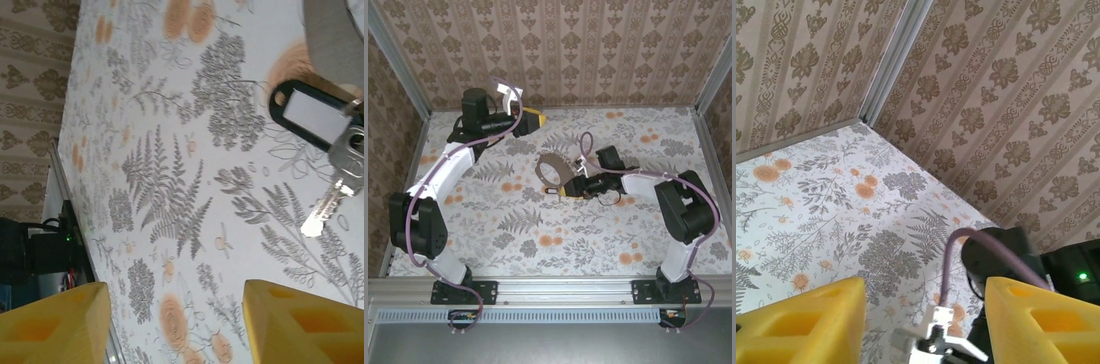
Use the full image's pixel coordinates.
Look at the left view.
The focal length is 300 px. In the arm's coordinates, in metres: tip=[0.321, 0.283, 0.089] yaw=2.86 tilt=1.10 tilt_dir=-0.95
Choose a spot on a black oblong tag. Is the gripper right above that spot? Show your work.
Black oblong tag: pixel (315, 117)
Going straight down, the gripper lands at: (316, 271)
Error right in the image ~ 0.008 m
Error up in the image ~ 0.069 m
Image right, in the arm's axes = (cos(yaw), sin(yaw)) = (cos(2.86), sin(2.86)) = (-0.961, 0.278)
Image up, in the arm's axes = (-sin(yaw), cos(yaw)) = (-0.278, -0.961)
Move = error right * image right + error up * image up = 0.008 * (-0.961, 0.278) + 0.069 * (-0.278, -0.961) = (-0.027, -0.064) m
New position = tip + move = (0.321, 0.283) + (-0.027, -0.064) = (0.294, 0.219) m
Length of the move = sqrt((-0.027)**2 + (-0.064)**2) = 0.069 m
Lined up (within 0.02 m)? 0.069 >= 0.02, so no
